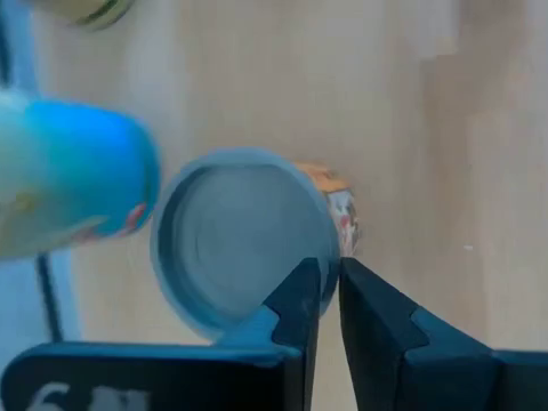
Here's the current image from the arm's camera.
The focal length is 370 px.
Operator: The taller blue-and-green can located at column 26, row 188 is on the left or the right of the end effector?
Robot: Going by the photo, left.
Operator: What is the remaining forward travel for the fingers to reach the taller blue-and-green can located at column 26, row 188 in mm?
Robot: Something like 20 millimetres.
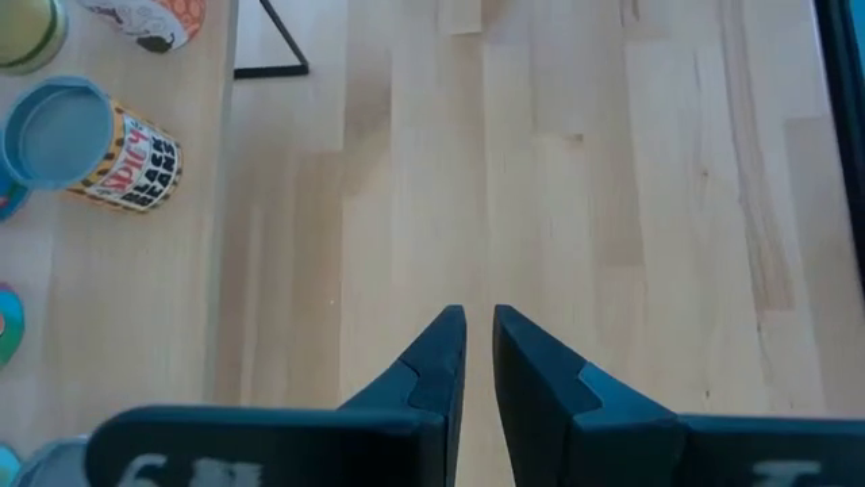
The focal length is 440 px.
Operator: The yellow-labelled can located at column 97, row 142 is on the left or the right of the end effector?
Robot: Going by the photo, left.
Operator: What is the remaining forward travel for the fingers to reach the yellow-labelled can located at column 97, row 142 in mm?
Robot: Something like 143 millimetres.
